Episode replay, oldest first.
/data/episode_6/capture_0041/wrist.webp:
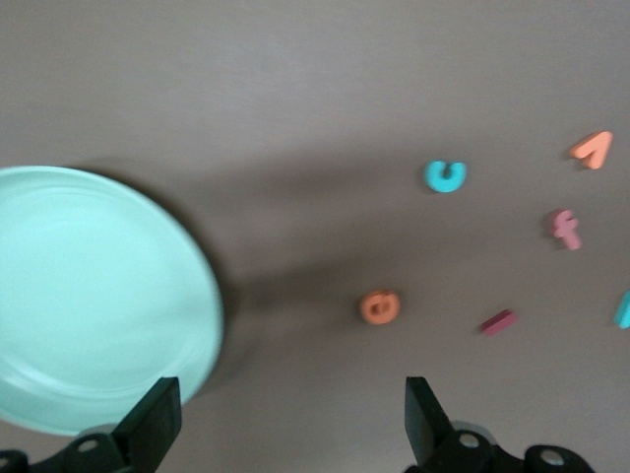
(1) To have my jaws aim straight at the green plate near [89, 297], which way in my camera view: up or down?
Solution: Up.
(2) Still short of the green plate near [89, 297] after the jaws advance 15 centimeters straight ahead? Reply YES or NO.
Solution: NO.
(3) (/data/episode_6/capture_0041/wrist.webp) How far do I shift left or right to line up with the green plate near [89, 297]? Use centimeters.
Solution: Left: 15.2 centimeters.
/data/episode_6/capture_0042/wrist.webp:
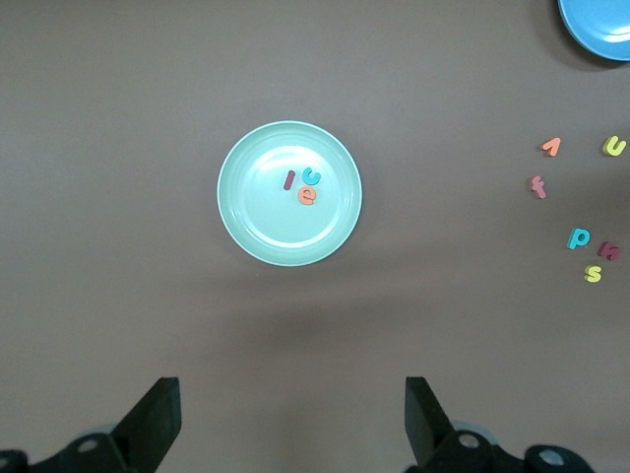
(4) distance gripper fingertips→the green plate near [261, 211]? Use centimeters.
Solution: 39.6 centimeters.
